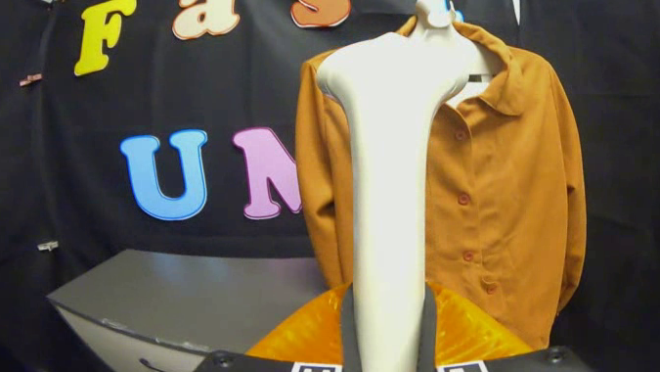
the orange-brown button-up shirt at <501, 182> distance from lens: 400 mm.
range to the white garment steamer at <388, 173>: 125 mm.
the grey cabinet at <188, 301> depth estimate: 475 mm.
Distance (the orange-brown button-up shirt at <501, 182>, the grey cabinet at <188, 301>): 540 mm.
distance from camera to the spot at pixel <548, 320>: 404 mm.
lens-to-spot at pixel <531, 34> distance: 904 mm.
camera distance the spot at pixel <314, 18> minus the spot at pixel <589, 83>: 228 mm.
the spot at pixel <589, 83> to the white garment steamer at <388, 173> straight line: 946 mm.
